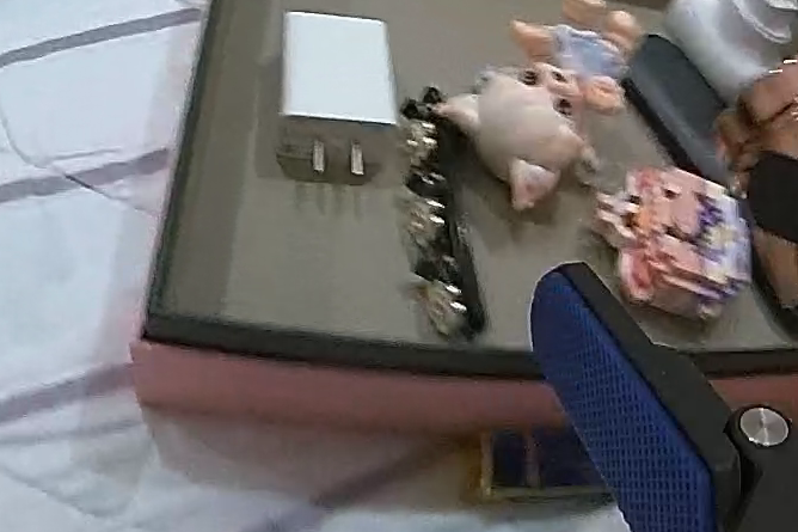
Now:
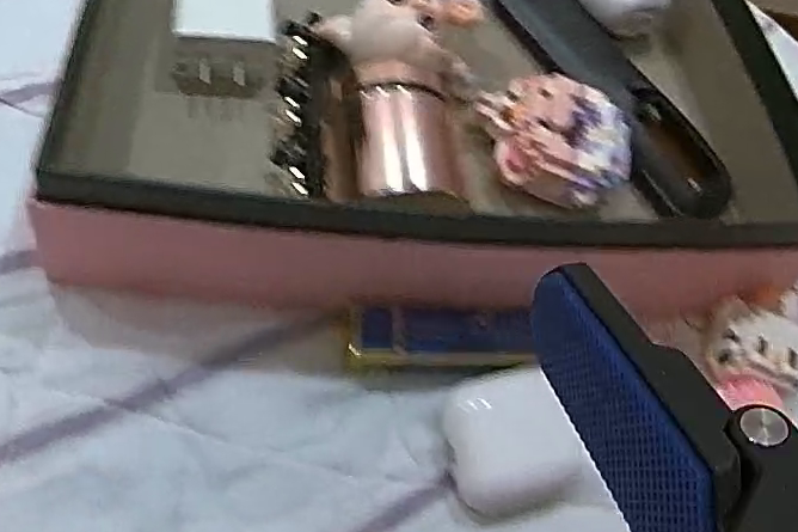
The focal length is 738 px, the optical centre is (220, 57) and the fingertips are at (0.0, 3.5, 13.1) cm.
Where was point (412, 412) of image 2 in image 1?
out of view
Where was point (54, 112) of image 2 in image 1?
[163, 225]
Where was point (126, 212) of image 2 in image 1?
[244, 355]
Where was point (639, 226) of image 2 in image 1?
[768, 352]
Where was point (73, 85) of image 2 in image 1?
[184, 191]
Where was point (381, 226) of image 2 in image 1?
[521, 367]
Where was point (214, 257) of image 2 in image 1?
[335, 396]
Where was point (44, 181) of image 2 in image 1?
[155, 322]
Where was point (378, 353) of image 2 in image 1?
[509, 491]
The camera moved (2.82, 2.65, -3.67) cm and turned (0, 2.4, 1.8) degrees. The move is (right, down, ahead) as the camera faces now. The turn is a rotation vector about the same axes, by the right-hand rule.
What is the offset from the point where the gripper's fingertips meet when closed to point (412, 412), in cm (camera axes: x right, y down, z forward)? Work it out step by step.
Same point in image 1: out of view, so can't triangulate
Depth by eye ≈ 20.3 cm
Right of the camera ≈ 5.9 cm
Down from the camera ≈ 10.9 cm
From the fingertips = (right, down, depth) - fingertips = (5.9, 10.9, 20.3) - (0.0, 3.5, 13.1) = (5.9, 7.4, 7.2) cm
Between the fingers? no
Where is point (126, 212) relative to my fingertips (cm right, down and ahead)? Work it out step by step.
Same point in image 1: (244, 355)
Lens distortion: too large to triangulate
Depth by eye ≈ 19.5 cm
Right of the camera = (x - centre x) × depth / focal length = (126 - 220) × 19.5 / 738 = -2.5 cm
Down from the camera = (y - centre y) × depth / focal length = (212 - 57) × 19.5 / 738 = 4.1 cm
From the fingertips = (right, down, depth) - fingertips = (-2.5, 4.1, 19.5) - (0.0, 3.5, 13.1) = (-2.5, 0.6, 6.4) cm
Between the fingers? no
